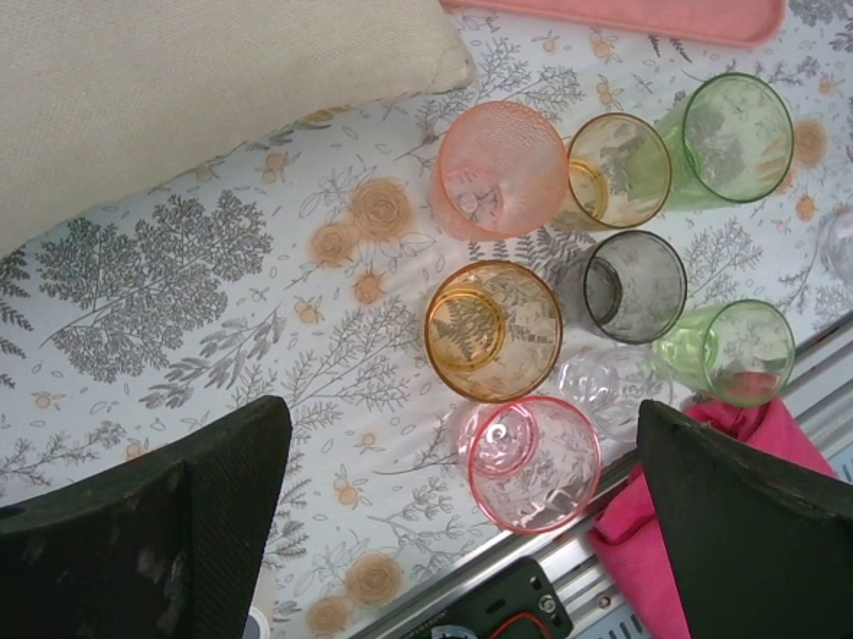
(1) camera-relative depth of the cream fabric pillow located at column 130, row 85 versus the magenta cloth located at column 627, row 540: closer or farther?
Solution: closer
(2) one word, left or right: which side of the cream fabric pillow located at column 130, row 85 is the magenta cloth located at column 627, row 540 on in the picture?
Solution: right
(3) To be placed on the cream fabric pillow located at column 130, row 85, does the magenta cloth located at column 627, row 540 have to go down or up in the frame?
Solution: up
